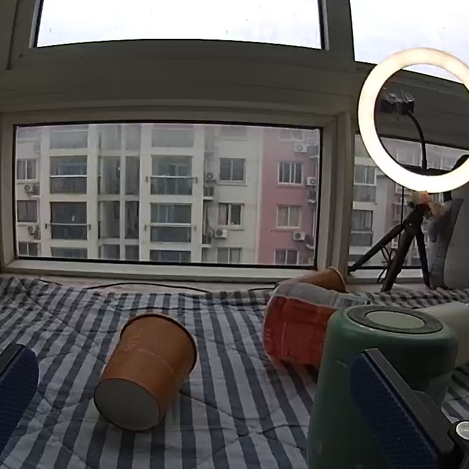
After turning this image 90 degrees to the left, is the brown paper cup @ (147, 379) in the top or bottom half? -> bottom
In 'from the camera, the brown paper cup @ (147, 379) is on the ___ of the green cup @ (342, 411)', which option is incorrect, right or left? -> right
